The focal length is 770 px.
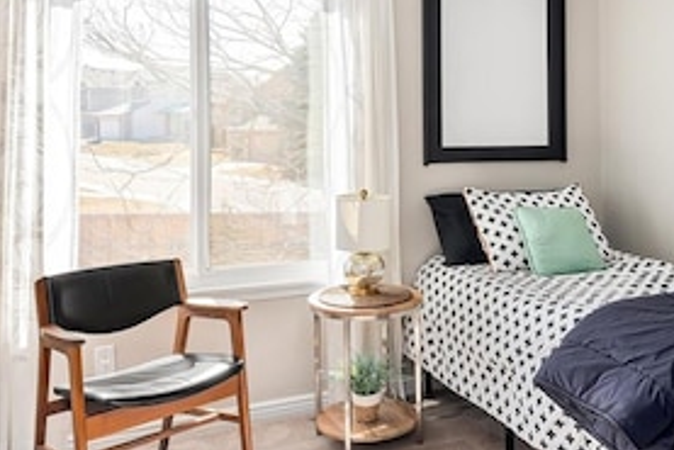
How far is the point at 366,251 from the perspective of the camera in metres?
3.20

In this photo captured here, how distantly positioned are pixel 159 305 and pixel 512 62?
85.3 inches

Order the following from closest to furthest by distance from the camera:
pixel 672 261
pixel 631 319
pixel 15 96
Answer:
pixel 631 319 < pixel 15 96 < pixel 672 261

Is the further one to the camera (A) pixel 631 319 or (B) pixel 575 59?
(B) pixel 575 59

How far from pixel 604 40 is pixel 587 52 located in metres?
0.12

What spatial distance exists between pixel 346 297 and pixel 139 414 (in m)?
0.96

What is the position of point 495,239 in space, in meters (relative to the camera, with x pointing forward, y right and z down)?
(3.57, 0.75, 0.07)

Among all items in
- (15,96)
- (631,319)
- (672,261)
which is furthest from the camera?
(672,261)

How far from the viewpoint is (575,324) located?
8.76ft

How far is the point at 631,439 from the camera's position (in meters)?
2.08

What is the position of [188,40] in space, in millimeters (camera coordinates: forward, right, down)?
(3536, -629, -819)

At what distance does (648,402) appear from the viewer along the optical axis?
6.77 feet

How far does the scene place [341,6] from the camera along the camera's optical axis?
3.57 meters

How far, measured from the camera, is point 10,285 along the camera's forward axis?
3.18 metres

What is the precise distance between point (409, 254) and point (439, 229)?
0.67ft

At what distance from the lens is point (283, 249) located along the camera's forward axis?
3.73 metres

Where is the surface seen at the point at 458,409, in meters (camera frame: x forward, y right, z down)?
(3.70, 0.60, 0.89)

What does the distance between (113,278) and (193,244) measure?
0.60 m

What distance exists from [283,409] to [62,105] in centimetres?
163

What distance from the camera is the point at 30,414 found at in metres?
3.25

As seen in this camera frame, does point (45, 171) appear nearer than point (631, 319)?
No

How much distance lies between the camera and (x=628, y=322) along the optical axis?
2.48m

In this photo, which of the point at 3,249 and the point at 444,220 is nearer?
the point at 3,249
